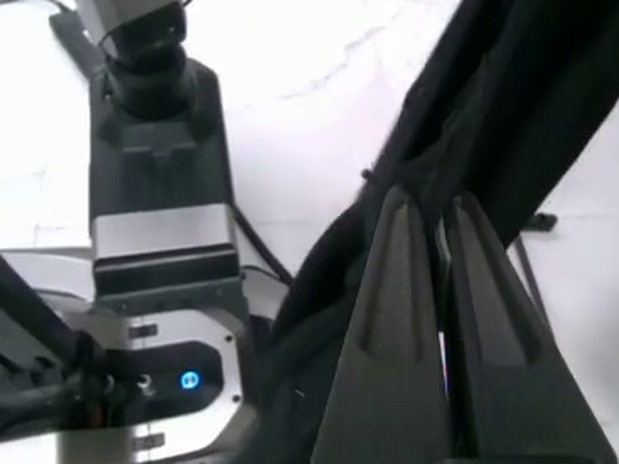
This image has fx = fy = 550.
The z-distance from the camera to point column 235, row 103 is 134.6 cm.
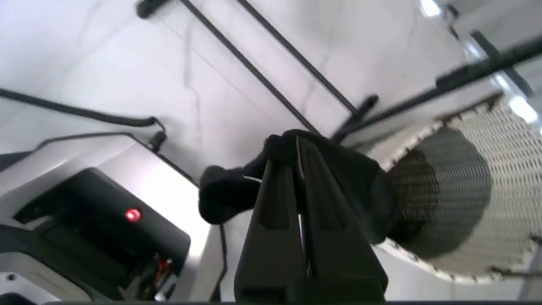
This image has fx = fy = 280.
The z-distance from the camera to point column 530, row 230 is 57.1 cm.
